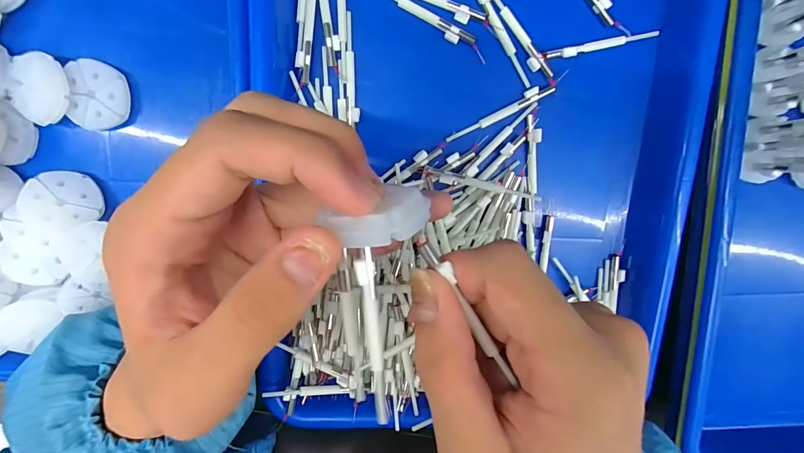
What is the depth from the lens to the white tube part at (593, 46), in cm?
22.1
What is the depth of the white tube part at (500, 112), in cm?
22.7
